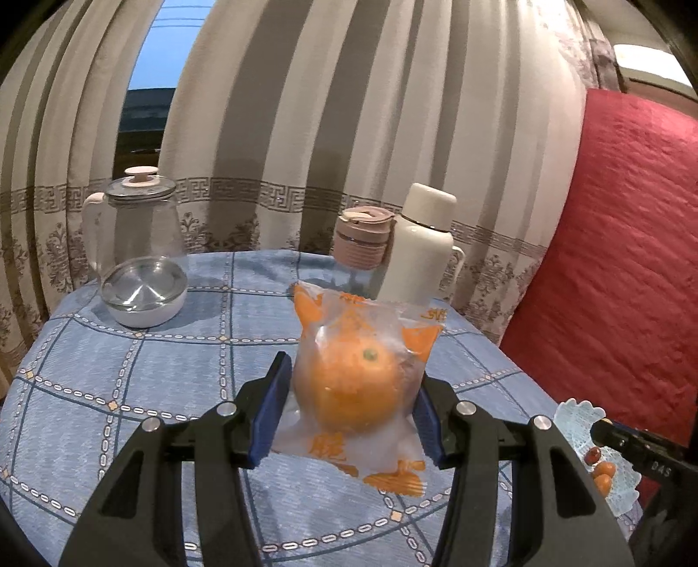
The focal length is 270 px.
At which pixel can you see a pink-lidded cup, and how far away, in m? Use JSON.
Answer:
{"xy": [362, 244], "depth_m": 0.409}

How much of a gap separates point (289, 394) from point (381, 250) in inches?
14.00

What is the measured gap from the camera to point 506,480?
0.202 m

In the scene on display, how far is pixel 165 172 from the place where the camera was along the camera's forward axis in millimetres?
365

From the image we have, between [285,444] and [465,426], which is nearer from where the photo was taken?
[465,426]

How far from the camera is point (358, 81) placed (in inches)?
18.11

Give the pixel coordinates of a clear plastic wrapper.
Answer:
[360, 384]

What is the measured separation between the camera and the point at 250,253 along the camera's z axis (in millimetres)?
481

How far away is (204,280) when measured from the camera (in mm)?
433

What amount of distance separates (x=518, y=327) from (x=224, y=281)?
120.7cm

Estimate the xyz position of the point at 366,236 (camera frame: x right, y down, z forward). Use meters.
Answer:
(0.033, -0.078, 0.403)

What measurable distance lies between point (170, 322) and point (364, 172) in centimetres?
46.3

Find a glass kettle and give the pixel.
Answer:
(144, 292)

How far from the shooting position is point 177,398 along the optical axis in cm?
22.3

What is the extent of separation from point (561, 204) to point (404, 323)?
51.83 inches

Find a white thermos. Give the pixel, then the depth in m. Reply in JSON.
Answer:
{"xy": [419, 253], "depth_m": 0.417}

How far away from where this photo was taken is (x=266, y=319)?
1.293 ft

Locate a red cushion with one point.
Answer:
(620, 262)

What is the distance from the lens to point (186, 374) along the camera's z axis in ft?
0.839

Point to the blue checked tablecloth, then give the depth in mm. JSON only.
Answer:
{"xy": [131, 371], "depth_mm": 223}

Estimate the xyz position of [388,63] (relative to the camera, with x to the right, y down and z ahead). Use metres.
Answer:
(0.095, -0.491, 0.427)

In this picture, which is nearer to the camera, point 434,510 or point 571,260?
point 434,510

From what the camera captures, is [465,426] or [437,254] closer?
[465,426]
